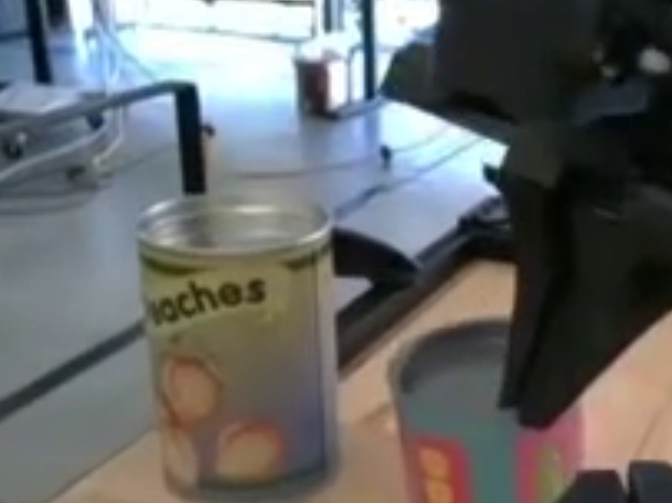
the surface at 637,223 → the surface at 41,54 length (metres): 4.15
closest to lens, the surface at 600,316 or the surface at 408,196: surface at 600,316
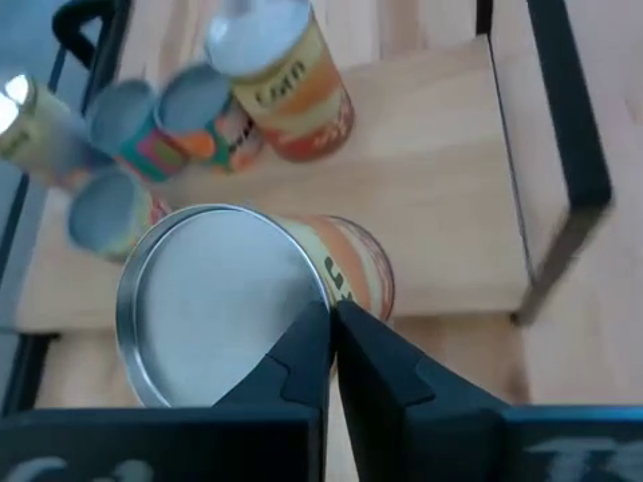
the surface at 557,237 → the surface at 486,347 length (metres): 0.16
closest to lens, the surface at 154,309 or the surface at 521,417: surface at 521,417
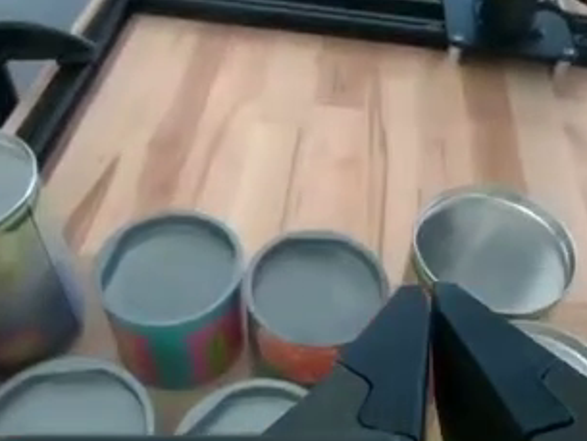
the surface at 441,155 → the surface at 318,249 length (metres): 0.23
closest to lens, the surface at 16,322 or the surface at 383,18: surface at 16,322
